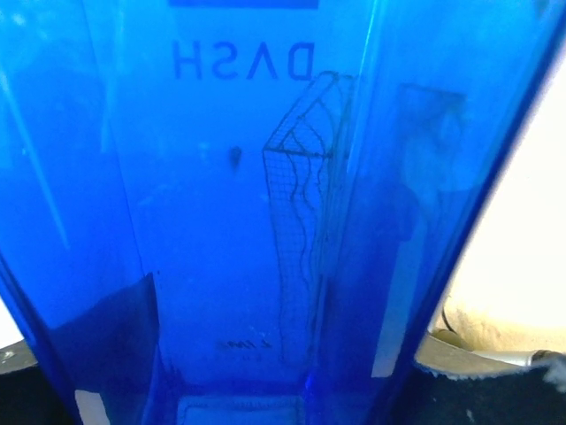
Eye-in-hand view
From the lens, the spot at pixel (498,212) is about 38 cm away.
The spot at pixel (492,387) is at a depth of 3 cm.
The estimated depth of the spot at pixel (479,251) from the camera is 39 cm.
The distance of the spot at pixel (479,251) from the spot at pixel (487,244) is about 1 cm.
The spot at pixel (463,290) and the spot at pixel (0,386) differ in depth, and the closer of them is the spot at pixel (0,386).
